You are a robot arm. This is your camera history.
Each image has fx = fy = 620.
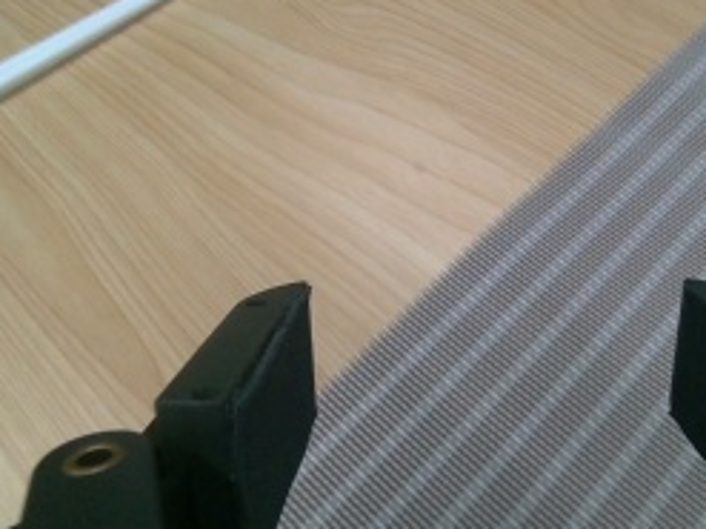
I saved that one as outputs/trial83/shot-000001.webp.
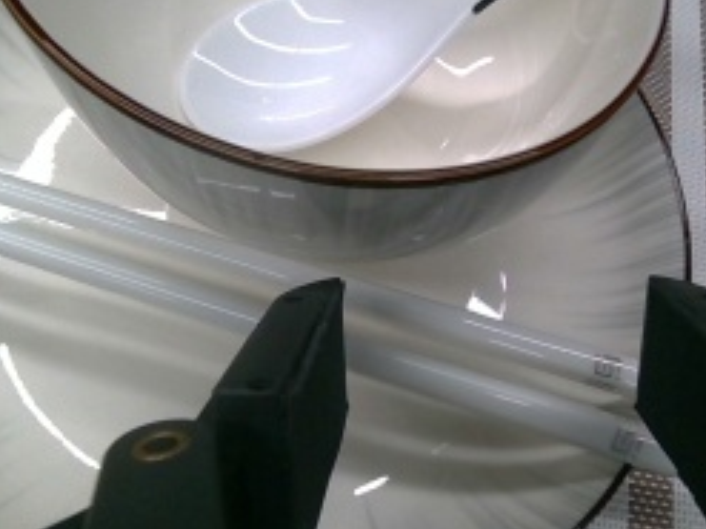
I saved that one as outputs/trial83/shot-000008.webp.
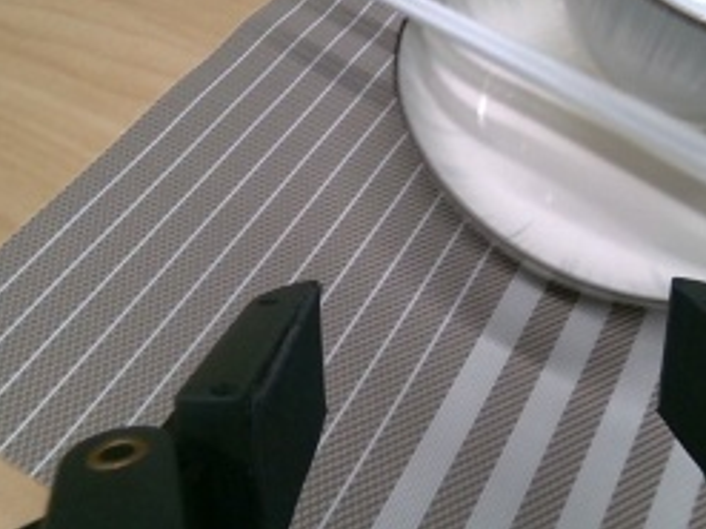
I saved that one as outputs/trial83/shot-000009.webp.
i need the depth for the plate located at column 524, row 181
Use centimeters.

It's 22.1 cm away.

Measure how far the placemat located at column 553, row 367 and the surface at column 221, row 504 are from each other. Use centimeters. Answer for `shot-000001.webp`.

My estimate is 12.9 cm.

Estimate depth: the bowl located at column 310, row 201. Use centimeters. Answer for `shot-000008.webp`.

8.9 cm.

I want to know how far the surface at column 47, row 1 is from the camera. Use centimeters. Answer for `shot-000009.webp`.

28.5 cm from the camera.

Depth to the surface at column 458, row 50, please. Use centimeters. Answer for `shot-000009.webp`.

That's 24.5 cm.

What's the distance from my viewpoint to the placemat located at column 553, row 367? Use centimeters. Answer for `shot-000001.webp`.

17.6 cm, roughly.

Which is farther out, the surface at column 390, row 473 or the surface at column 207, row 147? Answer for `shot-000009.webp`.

The surface at column 207, row 147 is further away.

